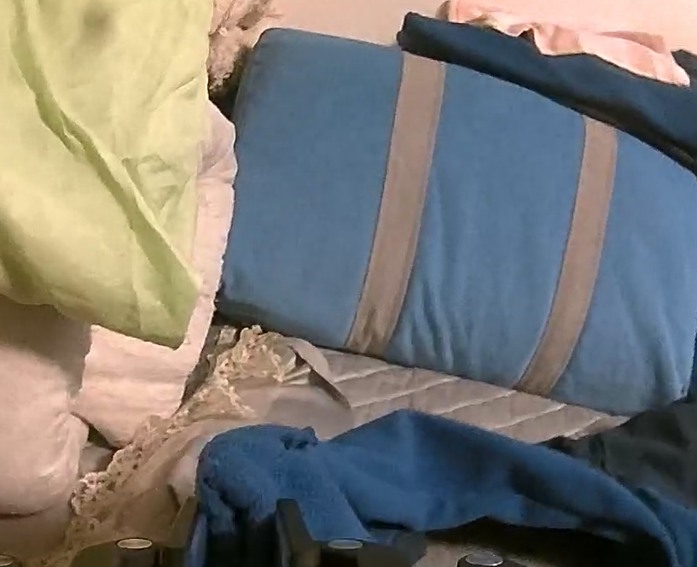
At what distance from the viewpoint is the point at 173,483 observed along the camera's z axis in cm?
38.2

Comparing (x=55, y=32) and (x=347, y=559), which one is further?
(x=55, y=32)

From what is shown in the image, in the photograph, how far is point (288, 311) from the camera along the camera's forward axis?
1.988 feet

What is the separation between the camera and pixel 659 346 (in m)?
0.633

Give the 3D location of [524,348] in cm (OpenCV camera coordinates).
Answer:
(18.1, 6.2, 63.4)

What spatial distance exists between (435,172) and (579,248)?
167mm

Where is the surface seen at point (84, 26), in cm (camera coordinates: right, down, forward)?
(-12.0, -12.7, 26.9)

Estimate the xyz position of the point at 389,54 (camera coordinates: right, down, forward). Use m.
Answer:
(0.047, -0.233, 0.618)

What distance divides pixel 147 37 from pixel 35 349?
175mm

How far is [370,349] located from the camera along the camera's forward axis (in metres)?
0.643

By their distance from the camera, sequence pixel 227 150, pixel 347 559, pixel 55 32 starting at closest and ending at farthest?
pixel 347 559 → pixel 55 32 → pixel 227 150

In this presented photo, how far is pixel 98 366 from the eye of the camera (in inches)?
16.12

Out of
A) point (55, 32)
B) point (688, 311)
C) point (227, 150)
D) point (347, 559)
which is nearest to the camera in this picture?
point (347, 559)

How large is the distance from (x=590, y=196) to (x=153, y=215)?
0.494 m

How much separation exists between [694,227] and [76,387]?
659 millimetres

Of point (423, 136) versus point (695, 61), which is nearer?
point (423, 136)

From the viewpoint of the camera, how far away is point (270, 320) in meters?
0.609

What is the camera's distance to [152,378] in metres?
0.452

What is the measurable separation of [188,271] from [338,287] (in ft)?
1.077

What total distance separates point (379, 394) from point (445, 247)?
154 mm

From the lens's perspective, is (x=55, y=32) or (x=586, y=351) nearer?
(x=55, y=32)

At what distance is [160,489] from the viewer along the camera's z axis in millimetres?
381

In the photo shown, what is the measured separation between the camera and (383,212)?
0.600 metres
